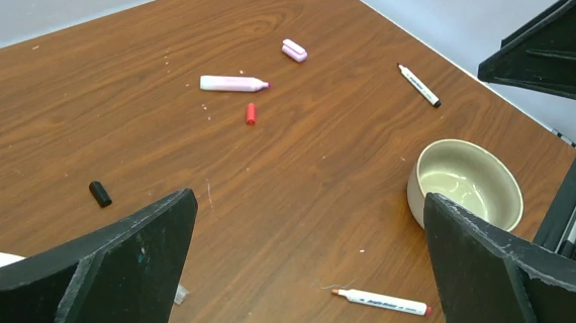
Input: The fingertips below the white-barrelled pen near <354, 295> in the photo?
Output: no
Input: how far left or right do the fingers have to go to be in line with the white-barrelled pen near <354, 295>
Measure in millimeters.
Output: right 35 millimeters
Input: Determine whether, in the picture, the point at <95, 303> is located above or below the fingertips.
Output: below
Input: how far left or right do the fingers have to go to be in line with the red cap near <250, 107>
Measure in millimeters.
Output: left 103 millimeters
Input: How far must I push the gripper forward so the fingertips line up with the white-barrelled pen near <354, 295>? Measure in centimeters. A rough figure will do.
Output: roughly 8 centimeters
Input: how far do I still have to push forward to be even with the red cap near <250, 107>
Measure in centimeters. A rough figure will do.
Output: roughly 33 centimeters
